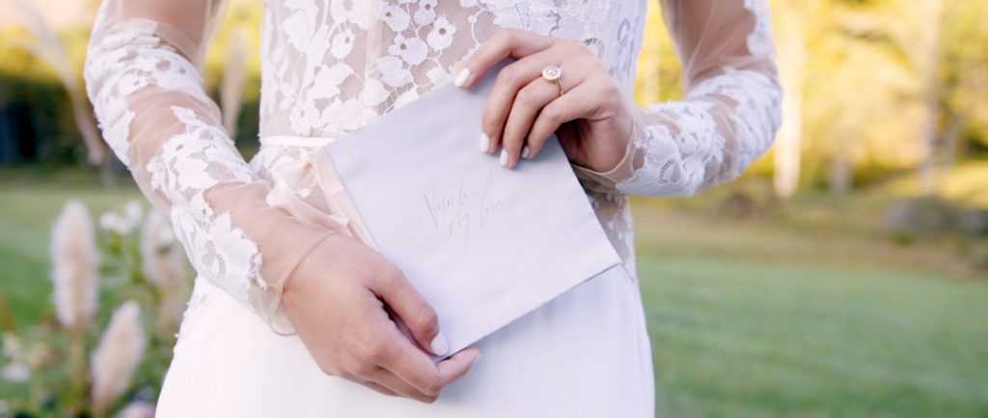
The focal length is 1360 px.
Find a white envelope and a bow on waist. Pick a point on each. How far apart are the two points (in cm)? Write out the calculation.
White envelope: pixel (468, 213), depth ≈ 90.4 cm
Bow on waist: pixel (322, 180), depth ≈ 89.2 cm
Difference across the image ≈ 9.8 cm
Depth difference = 90.4 − 89.2 = 1.2 cm
Total distance = √(difference across the image² + depth difference²) = √(9.8² + 1.2²) = 9.9 cm
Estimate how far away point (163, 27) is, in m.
0.997
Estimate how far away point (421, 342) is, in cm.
85.6
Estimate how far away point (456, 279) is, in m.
0.894
